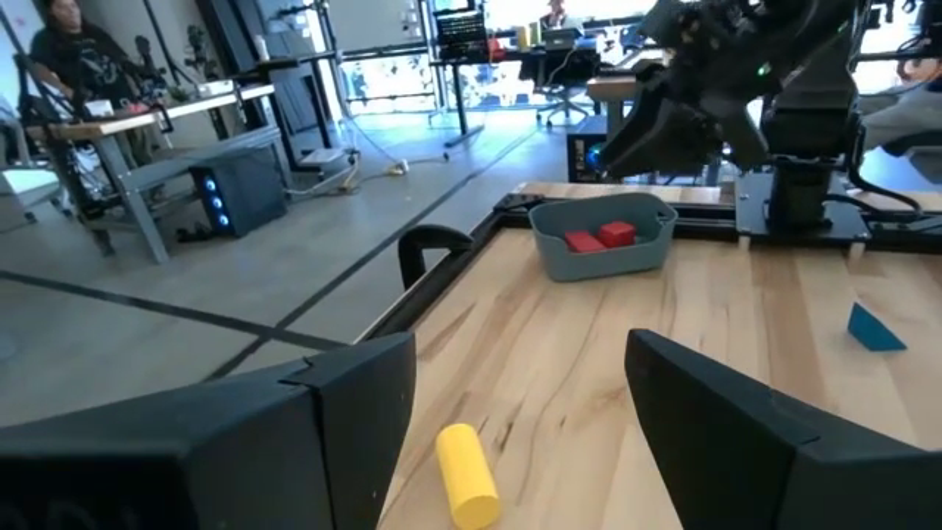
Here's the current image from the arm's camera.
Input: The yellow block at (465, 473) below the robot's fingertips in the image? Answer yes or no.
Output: Yes.
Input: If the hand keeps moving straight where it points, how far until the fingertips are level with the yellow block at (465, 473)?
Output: 13.8 cm.
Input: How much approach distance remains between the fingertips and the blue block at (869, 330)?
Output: 25.1 cm.
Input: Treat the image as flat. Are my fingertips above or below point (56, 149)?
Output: Below.
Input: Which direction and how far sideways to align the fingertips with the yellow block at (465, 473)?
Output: Left 1.7 cm.
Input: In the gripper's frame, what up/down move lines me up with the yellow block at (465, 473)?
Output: Down 16.4 cm.
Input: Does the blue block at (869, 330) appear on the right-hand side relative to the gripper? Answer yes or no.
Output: Yes.
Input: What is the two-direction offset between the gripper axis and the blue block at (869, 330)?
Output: Right 31.1 cm; down 12.3 cm.
